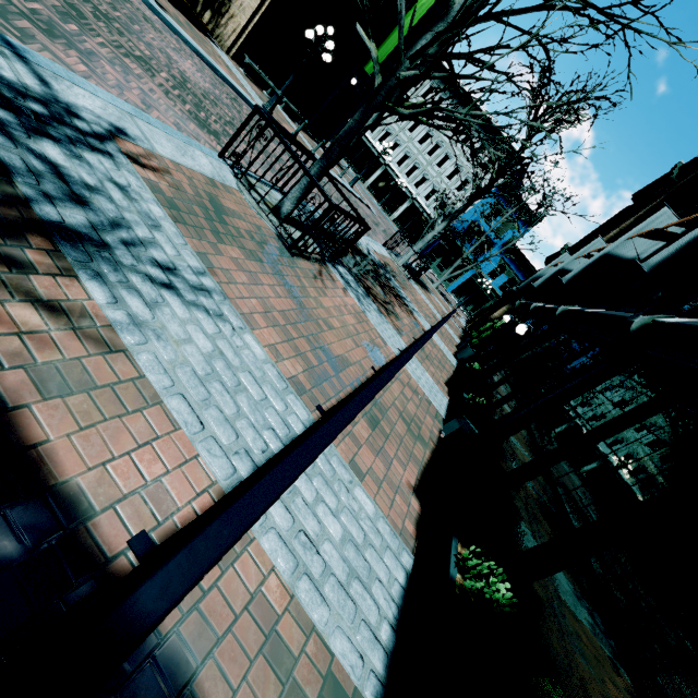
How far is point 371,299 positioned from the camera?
26.2 ft

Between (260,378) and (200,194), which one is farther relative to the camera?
(200,194)

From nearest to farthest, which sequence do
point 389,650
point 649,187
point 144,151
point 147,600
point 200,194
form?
point 147,600, point 389,650, point 144,151, point 200,194, point 649,187

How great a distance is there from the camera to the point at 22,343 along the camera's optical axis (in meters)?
1.74

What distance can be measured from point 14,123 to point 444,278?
2529cm

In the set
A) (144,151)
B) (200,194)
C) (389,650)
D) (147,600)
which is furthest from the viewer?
(200,194)

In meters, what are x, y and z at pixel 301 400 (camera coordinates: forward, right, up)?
(3.27, -0.44, -0.49)

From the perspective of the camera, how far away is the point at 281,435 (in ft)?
9.04

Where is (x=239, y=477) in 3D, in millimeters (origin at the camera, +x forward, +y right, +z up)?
(2203, -692, -809)

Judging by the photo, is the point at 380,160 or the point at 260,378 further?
the point at 380,160

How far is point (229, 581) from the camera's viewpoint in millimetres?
1791

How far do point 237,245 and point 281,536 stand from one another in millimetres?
3378

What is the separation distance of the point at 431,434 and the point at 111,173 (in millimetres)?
5144

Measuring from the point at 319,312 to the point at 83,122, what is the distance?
3.16 metres

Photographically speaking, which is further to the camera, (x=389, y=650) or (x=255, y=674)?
(x=389, y=650)

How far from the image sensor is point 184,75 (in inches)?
315

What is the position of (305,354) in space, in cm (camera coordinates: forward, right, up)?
(395, -49, -7)

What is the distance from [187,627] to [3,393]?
51.8 inches

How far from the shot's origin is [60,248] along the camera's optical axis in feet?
7.30

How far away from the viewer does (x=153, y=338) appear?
2.35m

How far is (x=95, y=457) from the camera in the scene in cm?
167

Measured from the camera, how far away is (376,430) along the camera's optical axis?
163 inches

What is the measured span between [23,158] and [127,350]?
1639 millimetres
